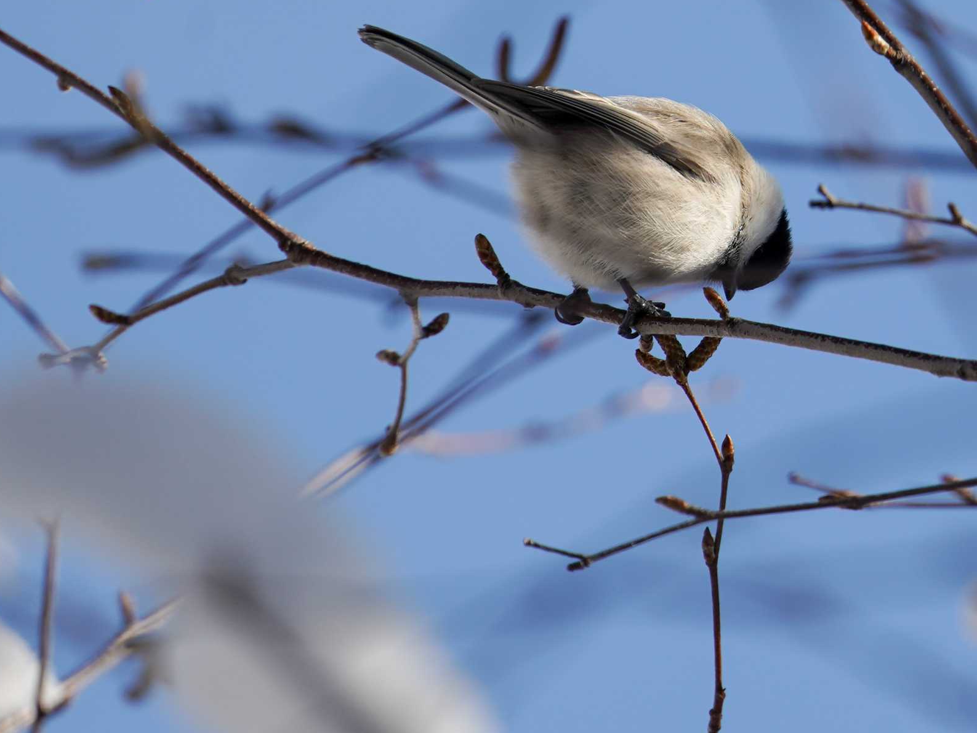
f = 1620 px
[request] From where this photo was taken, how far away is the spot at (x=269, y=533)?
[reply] About 28 centimetres
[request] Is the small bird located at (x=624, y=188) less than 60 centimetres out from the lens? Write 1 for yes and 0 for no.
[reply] 1
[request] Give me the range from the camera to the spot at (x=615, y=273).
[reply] About 38 centimetres
